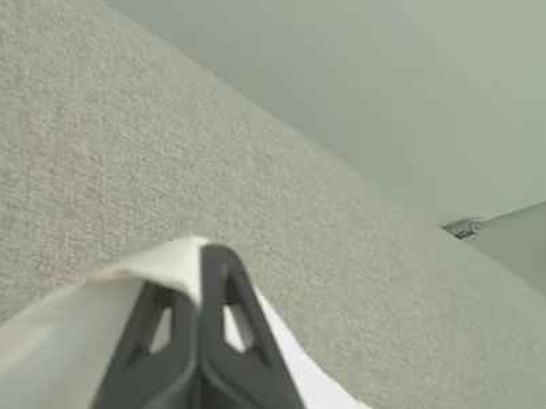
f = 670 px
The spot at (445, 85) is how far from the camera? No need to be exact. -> The z-distance from the camera to the spot at (445, 85) is 0.70 meters.
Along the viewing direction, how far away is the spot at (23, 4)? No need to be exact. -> Measured from the camera, the spot at (23, 4) is 0.21 meters away.
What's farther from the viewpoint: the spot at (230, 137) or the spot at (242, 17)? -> Of the spot at (230, 137) and the spot at (242, 17), the one sitting further away is the spot at (242, 17).
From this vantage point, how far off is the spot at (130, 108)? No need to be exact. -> Measured from the camera, the spot at (130, 108) is 0.24 meters away.
